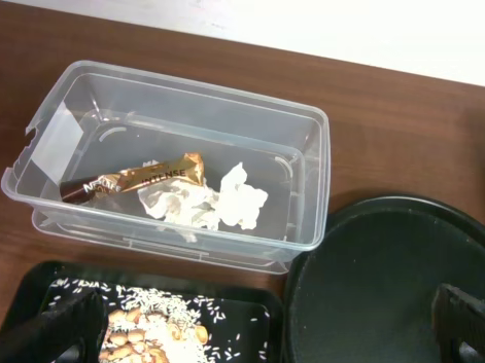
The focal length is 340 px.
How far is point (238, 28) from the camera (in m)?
0.58
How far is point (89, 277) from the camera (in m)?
0.38
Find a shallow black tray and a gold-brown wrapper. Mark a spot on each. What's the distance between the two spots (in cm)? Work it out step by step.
Shallow black tray: pixel (246, 303), depth ≈ 39.4 cm
Gold-brown wrapper: pixel (184, 169), depth ≈ 40.5 cm
Offset in the image plane ≈ 17.7 cm
Depth offset = 40.5 - 39.4 = 1.1 cm
Distance = √(offset in the image plane² + depth offset²) = √(17.7² + 1.1²) = 17.7 cm
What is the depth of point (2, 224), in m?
0.39
